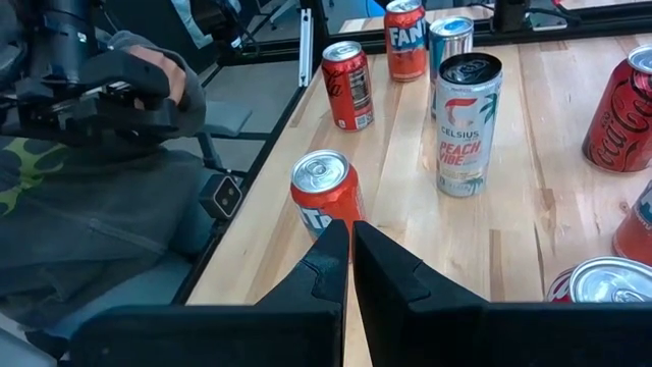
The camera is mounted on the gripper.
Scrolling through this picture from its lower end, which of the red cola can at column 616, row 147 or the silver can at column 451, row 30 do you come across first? the red cola can
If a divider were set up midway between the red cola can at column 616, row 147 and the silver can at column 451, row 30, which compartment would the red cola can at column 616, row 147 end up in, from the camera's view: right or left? right
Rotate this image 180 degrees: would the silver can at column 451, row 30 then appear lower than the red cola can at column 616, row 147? yes
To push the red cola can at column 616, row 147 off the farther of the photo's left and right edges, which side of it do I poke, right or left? right
